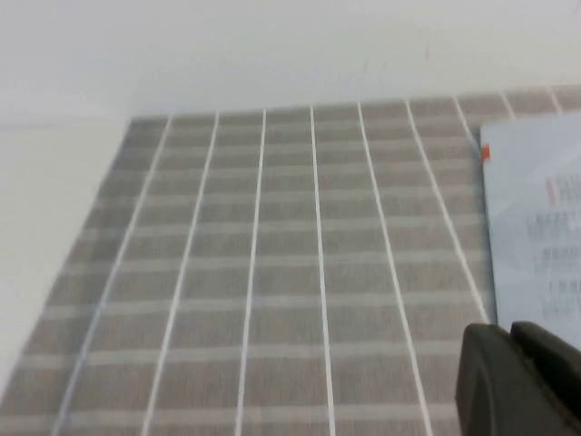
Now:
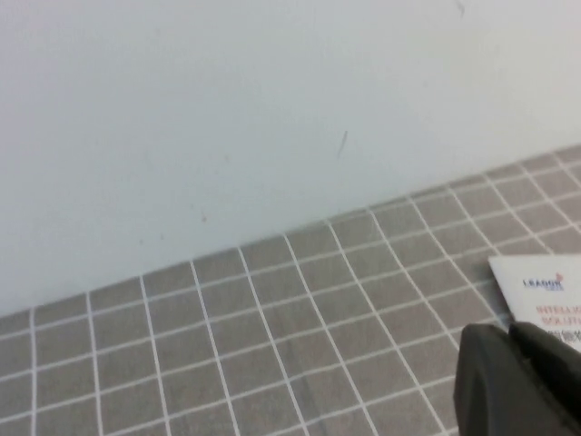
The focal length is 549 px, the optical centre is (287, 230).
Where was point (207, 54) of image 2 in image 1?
out of view
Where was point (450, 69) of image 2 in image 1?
out of view
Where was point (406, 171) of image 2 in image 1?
out of view
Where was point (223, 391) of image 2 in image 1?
[437, 200]
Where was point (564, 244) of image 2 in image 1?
out of view
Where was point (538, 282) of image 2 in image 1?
out of view
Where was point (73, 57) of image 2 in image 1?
out of view
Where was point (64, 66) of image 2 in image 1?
out of view
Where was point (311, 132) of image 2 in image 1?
out of view
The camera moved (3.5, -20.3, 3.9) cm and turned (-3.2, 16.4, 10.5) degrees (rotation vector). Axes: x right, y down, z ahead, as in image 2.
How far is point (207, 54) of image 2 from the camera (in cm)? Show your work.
Same point in image 1: out of view, so can't triangulate
Estimated depth ≈ 43.7 cm
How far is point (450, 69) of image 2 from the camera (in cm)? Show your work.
Same point in image 1: out of view, so can't triangulate
Estimated depth ≈ 54.7 cm
